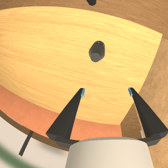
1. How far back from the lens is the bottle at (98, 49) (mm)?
approx. 288 millimetres
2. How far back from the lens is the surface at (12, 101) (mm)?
approx. 710 millimetres
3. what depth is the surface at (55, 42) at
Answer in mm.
approx. 438 millimetres
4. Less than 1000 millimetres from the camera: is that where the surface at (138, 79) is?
yep
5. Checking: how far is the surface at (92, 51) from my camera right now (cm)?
approx. 29.0 centimetres
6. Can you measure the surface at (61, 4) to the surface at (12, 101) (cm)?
approx. 113.2 centimetres
